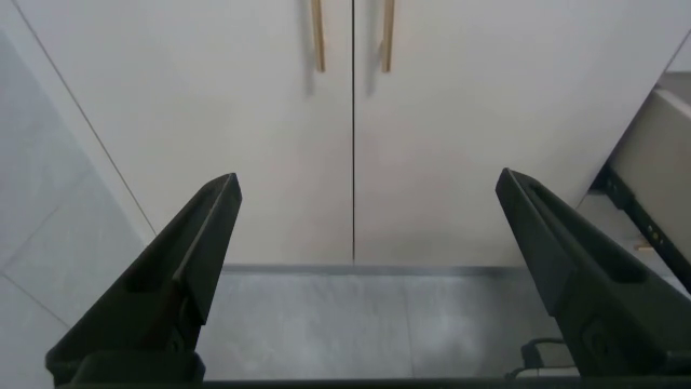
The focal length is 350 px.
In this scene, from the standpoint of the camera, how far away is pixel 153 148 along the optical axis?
0.494m

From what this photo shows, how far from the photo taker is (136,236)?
2.105ft

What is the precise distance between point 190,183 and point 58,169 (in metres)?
0.167

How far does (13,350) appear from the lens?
41.9 cm

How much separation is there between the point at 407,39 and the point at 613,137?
1.088ft

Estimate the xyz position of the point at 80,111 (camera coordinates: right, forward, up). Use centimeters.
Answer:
(-35.2, 46.5, 11.2)

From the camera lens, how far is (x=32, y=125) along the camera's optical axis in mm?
436

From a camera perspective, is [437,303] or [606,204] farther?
[437,303]

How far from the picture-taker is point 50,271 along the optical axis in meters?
0.461

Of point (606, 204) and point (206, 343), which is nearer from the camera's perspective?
point (606, 204)

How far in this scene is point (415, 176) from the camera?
52.9cm

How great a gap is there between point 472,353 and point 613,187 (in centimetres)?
38.4

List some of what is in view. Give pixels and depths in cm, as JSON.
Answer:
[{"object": "cabinet doors", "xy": [354, 129], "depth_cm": 47.0}]

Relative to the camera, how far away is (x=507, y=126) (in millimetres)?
470

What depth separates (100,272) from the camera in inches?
21.54

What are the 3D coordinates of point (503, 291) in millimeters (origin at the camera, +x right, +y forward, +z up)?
(345, 757, -207)

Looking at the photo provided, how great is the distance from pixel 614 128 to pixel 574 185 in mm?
104

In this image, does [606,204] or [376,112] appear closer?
[376,112]
